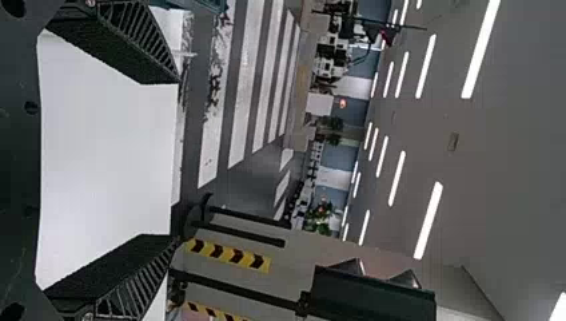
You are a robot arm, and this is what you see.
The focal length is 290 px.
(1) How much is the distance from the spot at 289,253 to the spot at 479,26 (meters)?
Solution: About 3.81 metres.
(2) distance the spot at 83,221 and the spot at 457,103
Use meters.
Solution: About 4.55 metres.
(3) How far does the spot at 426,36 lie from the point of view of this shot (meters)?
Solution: About 6.28 metres.
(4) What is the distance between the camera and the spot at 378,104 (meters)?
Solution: About 11.56 metres.
